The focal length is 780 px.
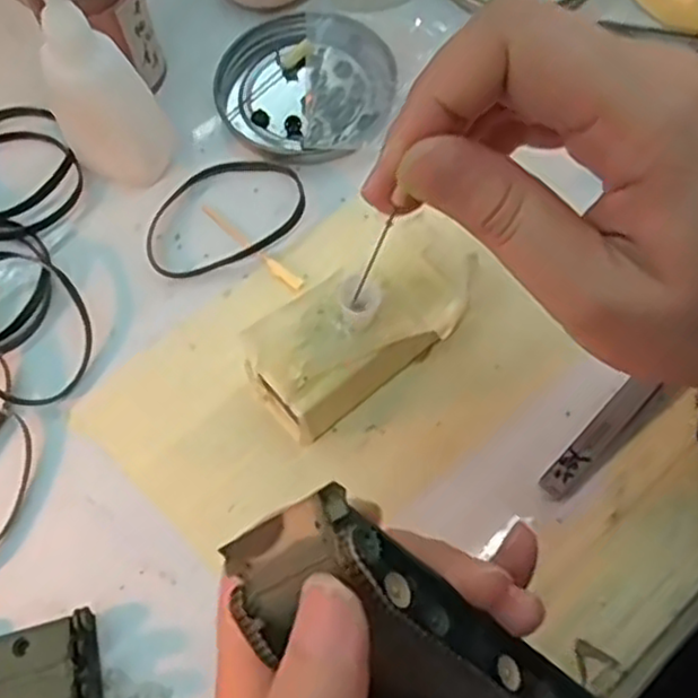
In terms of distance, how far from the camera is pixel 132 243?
12.64 inches

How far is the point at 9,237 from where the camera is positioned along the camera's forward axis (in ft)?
1.054

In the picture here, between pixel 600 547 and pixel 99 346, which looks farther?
pixel 99 346

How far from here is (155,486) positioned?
0.279 metres

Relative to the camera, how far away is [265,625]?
0.187m

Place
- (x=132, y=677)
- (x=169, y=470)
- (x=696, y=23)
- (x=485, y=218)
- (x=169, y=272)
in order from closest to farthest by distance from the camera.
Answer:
(x=485, y=218)
(x=132, y=677)
(x=169, y=470)
(x=169, y=272)
(x=696, y=23)

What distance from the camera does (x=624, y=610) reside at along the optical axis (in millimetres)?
258

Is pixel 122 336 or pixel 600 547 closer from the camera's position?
pixel 600 547

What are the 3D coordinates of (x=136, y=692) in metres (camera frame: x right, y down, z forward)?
(-0.070, 0.112, 0.254)

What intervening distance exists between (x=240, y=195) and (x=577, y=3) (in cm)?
17.9

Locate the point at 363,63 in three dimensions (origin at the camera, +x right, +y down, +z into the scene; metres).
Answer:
(0.006, -0.130, 0.353)

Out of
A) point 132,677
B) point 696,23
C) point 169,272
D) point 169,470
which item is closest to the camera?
point 132,677

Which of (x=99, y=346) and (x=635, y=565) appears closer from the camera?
(x=635, y=565)

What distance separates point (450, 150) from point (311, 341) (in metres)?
0.103

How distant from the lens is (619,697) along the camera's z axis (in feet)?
0.822

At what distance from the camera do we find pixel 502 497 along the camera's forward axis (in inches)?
10.87

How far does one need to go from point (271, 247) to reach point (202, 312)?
39 millimetres

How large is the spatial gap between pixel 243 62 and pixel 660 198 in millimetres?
244

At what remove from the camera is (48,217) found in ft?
1.074

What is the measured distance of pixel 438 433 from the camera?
286 millimetres

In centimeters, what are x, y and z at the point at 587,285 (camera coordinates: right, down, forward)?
(5.5, -1.5, 18.2)

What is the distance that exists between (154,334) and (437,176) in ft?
0.530

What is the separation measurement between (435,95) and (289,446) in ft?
0.489
